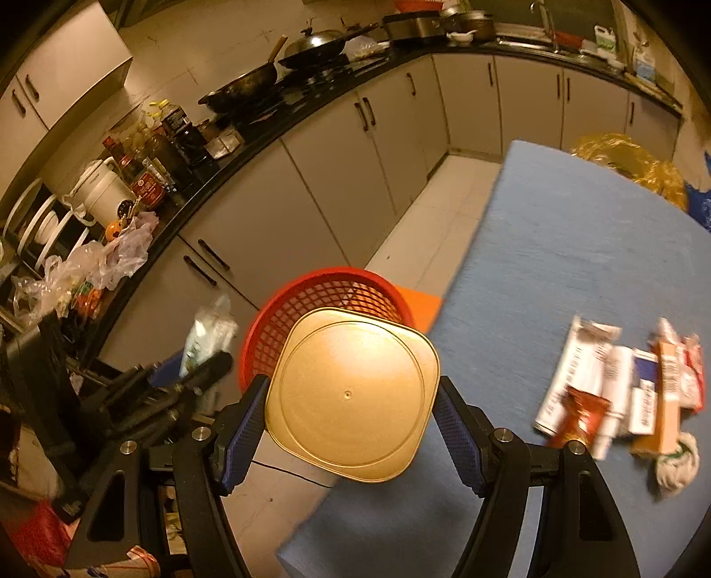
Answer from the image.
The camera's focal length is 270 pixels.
* **3D dist the surface at 176,264 to the surface at 449,493 (mm):** 706
* **less depth (the surface at 449,493 vs the surface at 176,264):** surface at 449,493
* **3D dist the surface at 201,363 to the surface at 371,339 (mm):** 128
